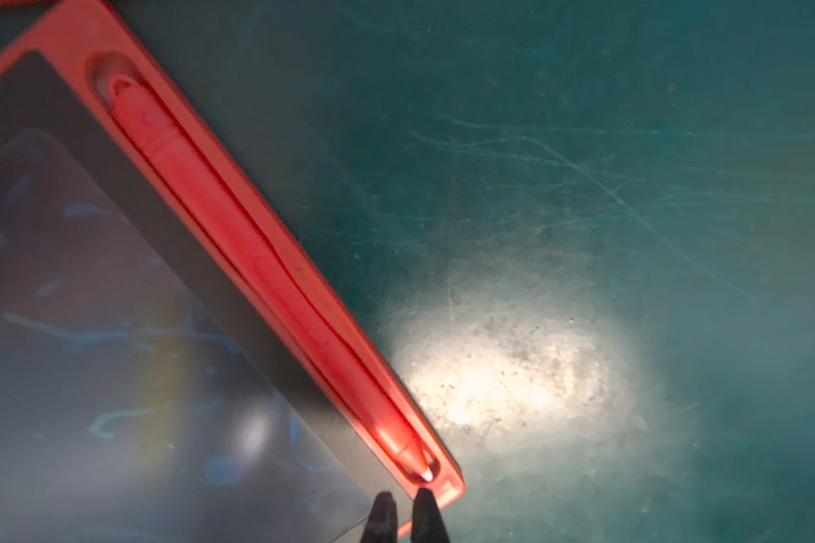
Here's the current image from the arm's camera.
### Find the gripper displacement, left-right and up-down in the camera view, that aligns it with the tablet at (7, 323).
left 0.089 meters and up 0.035 meters

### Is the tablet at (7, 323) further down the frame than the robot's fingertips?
no

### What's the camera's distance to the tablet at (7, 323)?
0.093 meters

